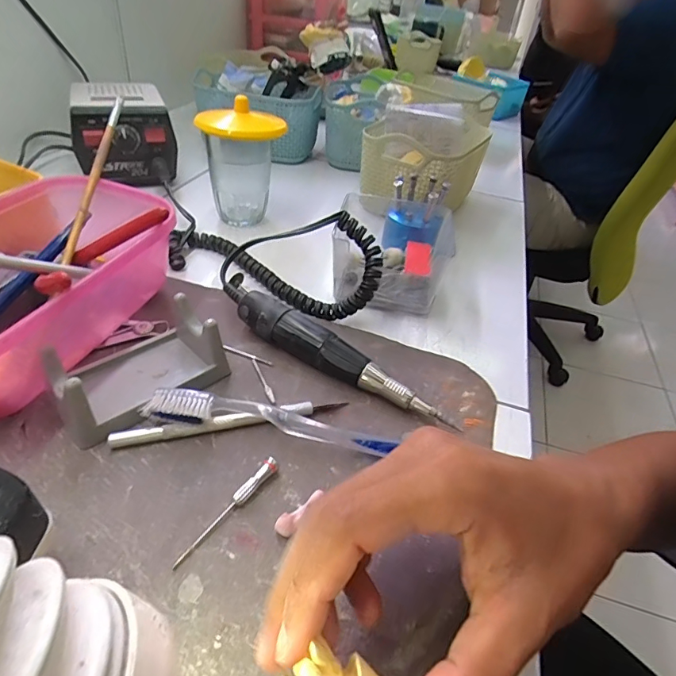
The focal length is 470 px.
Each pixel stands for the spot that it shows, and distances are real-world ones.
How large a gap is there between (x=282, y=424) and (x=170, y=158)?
0.389 metres

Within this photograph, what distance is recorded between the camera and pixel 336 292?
0.391 m

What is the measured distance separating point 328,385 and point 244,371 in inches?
2.26

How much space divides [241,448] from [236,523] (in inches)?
1.79

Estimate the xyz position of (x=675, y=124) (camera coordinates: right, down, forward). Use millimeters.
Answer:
(695, -438, 958)

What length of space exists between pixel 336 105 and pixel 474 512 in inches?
22.25

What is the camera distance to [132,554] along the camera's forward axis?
21.6 centimetres

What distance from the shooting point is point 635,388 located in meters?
1.517

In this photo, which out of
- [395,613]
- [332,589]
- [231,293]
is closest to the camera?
[332,589]

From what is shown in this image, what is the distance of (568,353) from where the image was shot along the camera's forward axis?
62.53 inches

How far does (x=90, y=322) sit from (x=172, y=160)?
0.939 feet

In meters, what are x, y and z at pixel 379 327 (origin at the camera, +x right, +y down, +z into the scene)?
(0.034, -0.009, 0.375)

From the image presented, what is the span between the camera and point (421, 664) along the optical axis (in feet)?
0.637

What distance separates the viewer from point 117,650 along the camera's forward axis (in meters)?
0.093

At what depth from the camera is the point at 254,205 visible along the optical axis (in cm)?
47.7

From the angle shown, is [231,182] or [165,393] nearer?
[165,393]

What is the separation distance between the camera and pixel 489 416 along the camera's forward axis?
1.011 ft

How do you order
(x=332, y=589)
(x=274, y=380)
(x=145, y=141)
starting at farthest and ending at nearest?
(x=145, y=141) > (x=274, y=380) > (x=332, y=589)

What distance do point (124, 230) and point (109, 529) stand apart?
0.654 feet

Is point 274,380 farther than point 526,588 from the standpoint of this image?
Yes

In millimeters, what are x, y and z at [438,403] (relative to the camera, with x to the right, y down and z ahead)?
(68, 44, 314)

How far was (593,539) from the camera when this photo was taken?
0.556 feet

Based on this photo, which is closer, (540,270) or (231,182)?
(231,182)
